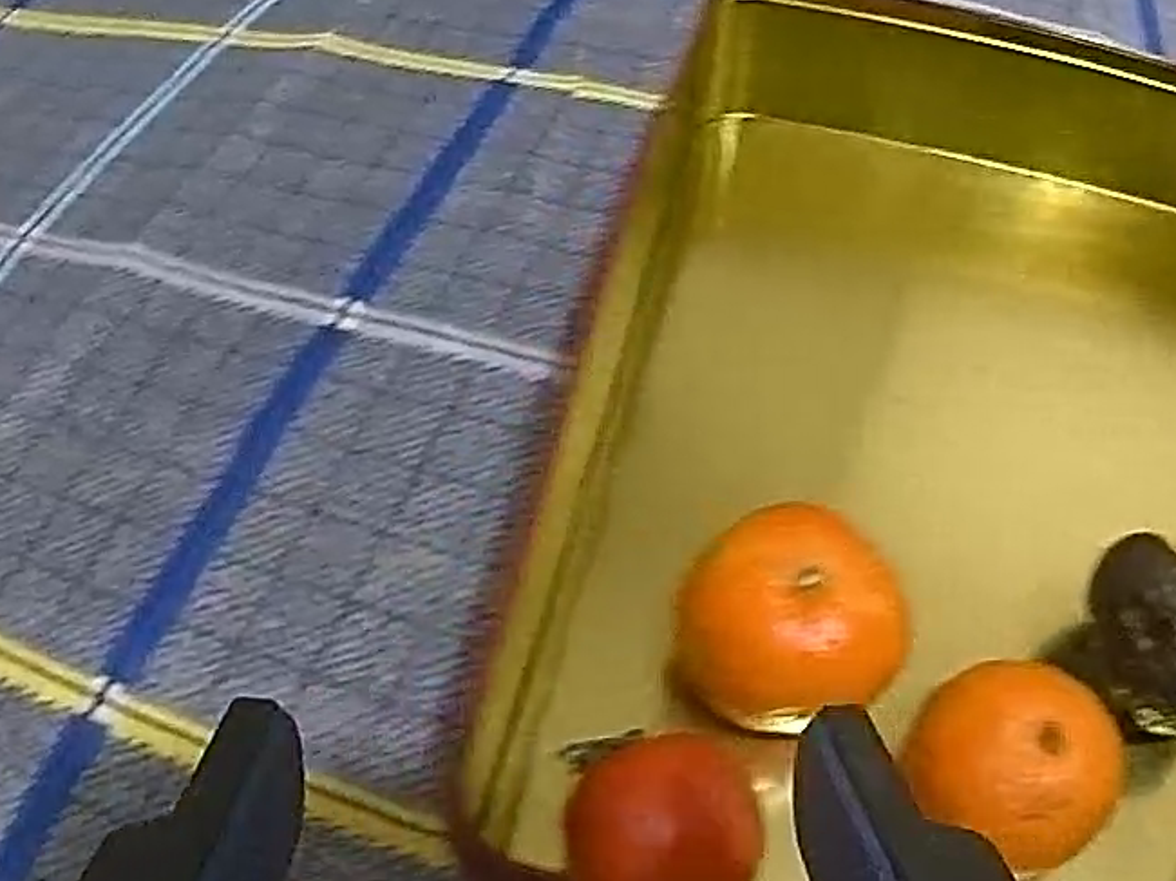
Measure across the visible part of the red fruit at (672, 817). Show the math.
True size ≈ 3.0 cm
Endpoints: (570, 792), (762, 840)
Size in the image = √((762 − 570)² + (840 − 792)²) = 198 px
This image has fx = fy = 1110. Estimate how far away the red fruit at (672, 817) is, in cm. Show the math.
Depth = focal length × true size / size in the image = 1110 × 3.0 / 198 = 16.8 cm
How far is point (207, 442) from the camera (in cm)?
23.8
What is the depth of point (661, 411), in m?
0.239
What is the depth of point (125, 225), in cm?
28.6
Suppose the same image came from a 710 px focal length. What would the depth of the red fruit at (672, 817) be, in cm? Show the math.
Depth = focal length × true size / size in the image = 710 × 3.0 / 198 = 10.8 cm
